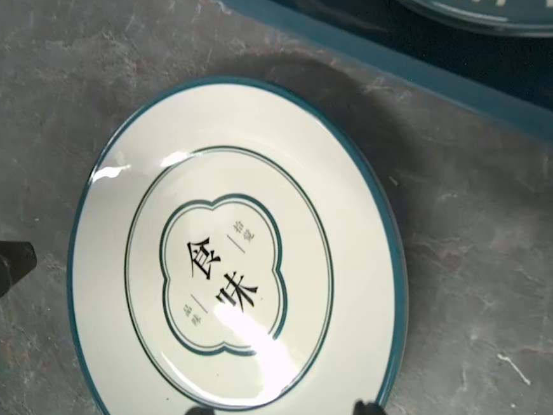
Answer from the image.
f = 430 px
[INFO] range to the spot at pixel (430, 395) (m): 0.20
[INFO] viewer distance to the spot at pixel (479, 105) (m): 0.13
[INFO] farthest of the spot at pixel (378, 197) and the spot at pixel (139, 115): spot at pixel (139, 115)
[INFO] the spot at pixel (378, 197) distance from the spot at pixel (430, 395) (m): 0.09
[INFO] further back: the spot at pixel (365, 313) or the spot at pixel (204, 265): spot at pixel (204, 265)
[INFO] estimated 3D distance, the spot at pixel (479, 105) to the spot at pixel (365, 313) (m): 0.10
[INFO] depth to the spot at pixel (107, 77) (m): 0.29
